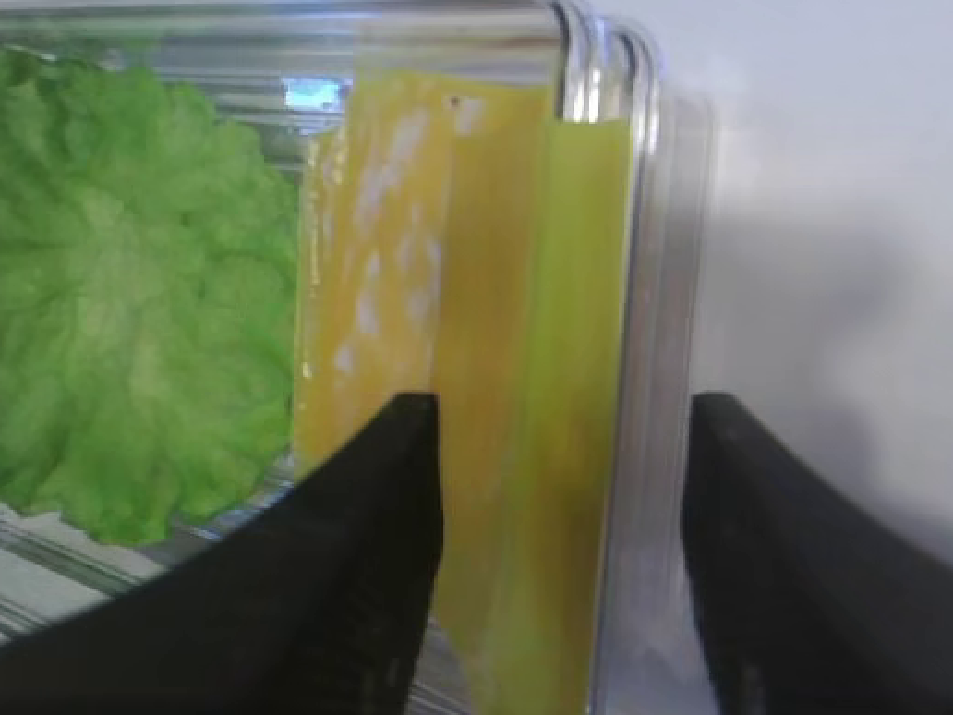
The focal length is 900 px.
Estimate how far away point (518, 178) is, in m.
0.154
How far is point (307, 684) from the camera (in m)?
0.065
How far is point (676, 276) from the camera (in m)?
0.198
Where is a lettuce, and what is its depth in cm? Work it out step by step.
Position in the image: (135, 218)
Opposite edges: (132, 71), (132, 542)
Size in the image = 542 - 71 = 471 px
Actual size ≈ 11.6 cm
Depth = focal length · actual size / size in the image = 900 · 11.6 / 471 = 22.2 cm
